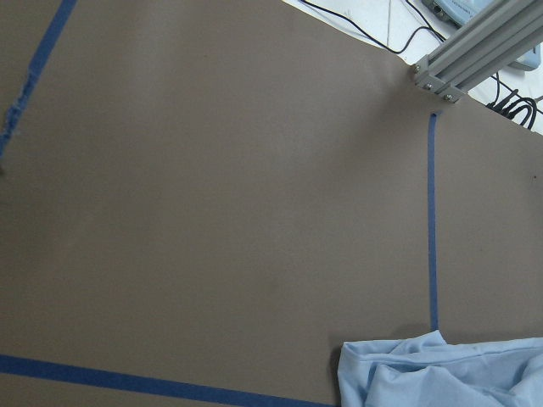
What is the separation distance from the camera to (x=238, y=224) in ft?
1.11

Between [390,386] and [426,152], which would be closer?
[390,386]

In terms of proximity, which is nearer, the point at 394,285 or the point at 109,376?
the point at 109,376

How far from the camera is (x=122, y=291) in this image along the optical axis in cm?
28.4

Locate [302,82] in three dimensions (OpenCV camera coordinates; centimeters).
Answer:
(3.2, -13.0, 41.6)

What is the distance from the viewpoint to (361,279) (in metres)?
0.37

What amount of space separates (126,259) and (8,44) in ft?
0.63

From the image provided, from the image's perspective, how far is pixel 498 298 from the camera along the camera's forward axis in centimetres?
43.7

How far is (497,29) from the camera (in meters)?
0.40

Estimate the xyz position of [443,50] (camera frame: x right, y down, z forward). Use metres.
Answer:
(0.198, -0.179, 0.454)

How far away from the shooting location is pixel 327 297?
351mm

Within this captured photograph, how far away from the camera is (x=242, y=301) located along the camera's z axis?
0.32 metres

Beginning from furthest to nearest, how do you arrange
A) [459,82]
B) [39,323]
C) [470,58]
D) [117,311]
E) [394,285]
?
1. [459,82]
2. [470,58]
3. [394,285]
4. [117,311]
5. [39,323]

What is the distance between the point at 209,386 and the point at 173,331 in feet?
0.16

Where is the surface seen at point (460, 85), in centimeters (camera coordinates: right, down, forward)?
(22.7, -14.5, 47.5)

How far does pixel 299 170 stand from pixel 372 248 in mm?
106

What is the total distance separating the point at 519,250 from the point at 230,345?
0.38m

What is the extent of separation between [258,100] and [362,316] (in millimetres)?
227

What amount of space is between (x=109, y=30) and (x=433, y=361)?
1.383 feet

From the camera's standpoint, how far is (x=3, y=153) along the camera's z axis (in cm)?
27.9

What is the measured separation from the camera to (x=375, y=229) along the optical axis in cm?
39.6

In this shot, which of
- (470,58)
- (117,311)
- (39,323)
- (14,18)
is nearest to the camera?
(39,323)

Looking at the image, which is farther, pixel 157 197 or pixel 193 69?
pixel 193 69
